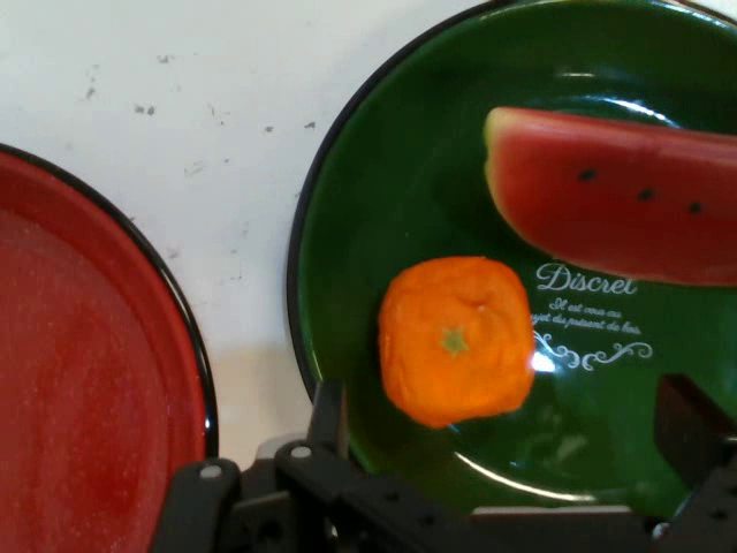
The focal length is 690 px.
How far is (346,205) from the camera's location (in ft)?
0.92

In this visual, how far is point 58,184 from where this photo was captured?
0.26 m

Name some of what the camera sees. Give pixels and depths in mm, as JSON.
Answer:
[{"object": "red plate", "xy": [81, 368], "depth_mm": 285}, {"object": "watermelon slice", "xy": [622, 201], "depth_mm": 231}]

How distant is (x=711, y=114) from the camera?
289mm

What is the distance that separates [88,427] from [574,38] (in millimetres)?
251

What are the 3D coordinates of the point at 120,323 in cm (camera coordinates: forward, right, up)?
(28.3, -10.1, -1.9)

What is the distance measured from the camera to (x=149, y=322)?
0.27 meters

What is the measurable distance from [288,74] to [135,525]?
0.20 meters

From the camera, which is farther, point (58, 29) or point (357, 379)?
point (58, 29)

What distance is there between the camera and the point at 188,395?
25.4cm

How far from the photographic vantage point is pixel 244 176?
11.73 inches

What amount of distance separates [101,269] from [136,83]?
86mm

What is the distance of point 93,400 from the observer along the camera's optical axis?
0.28 metres

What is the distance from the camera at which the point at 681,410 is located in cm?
15.5

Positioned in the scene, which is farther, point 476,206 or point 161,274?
point 476,206

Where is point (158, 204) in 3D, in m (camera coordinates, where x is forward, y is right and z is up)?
(0.298, -0.090, 0.030)

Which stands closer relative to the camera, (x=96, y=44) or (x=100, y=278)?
(x=100, y=278)

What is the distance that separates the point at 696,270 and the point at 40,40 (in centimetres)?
29.0
